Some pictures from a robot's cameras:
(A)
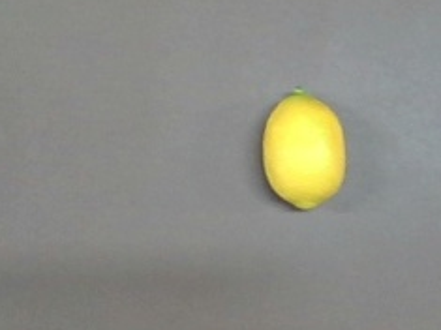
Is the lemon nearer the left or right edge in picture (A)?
right
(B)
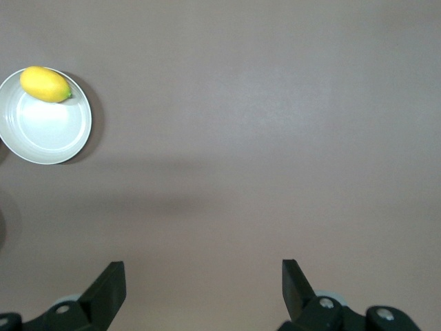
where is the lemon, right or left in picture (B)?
left
